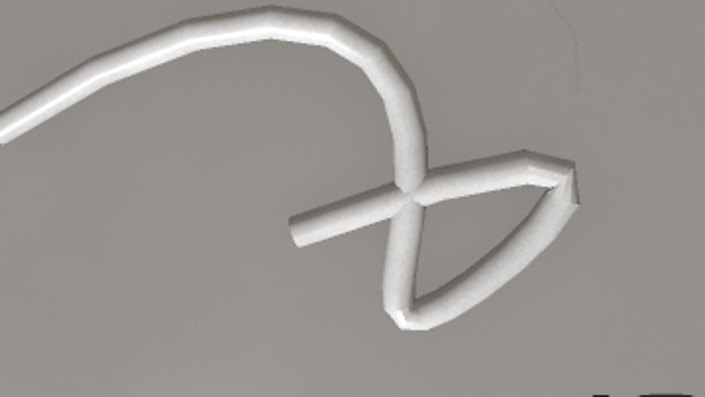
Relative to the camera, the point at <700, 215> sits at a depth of 15 cm.
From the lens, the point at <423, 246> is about 16 cm away.
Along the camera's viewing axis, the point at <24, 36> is 15 cm out.
